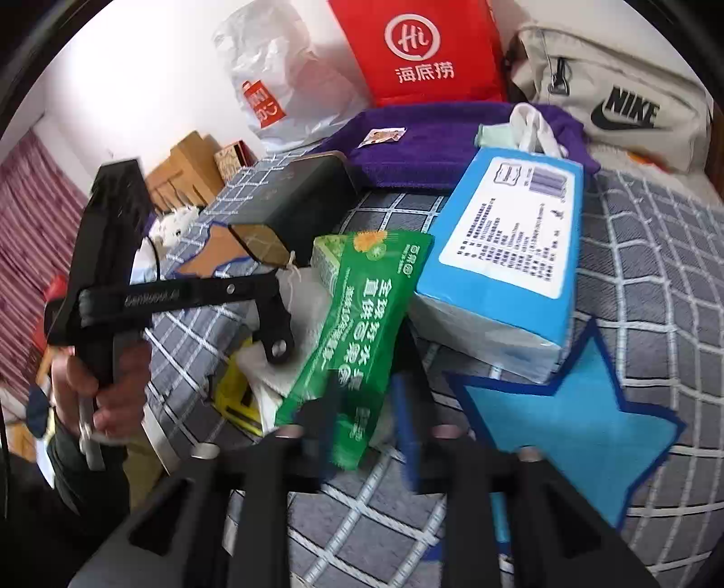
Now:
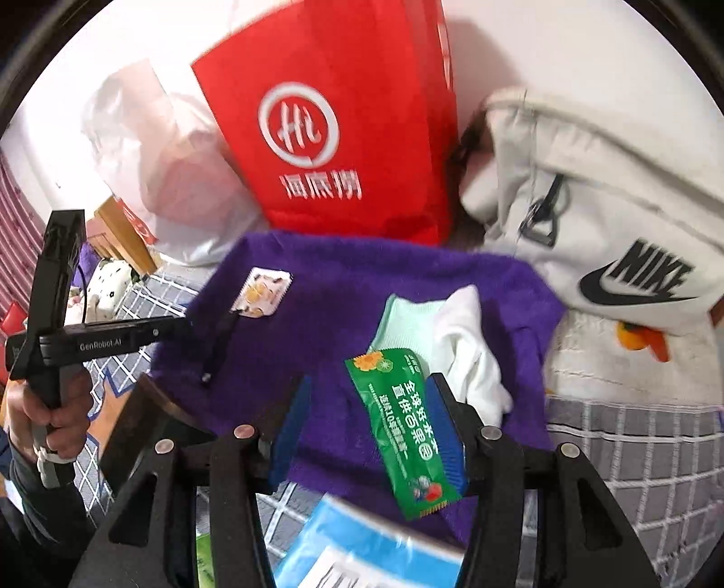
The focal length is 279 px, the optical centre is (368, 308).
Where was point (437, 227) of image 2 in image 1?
[500, 95]
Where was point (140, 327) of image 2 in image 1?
moved
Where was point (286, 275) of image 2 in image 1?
[401, 128]
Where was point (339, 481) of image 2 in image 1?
hidden
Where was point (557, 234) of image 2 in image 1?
[569, 89]
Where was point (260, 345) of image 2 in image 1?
[392, 153]
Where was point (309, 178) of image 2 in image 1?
[418, 68]
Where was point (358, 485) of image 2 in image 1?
hidden
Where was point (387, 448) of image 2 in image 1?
hidden
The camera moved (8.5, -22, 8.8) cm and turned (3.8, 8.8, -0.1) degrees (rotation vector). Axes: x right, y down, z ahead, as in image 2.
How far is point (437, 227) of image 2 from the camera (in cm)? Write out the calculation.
In image 1: (500, 95)
Lens distortion: too large to triangulate
Estimated depth ≈ 24.6 cm
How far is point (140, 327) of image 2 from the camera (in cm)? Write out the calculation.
In image 1: it moved, so can't triangulate
Estimated depth ≈ 15.8 cm
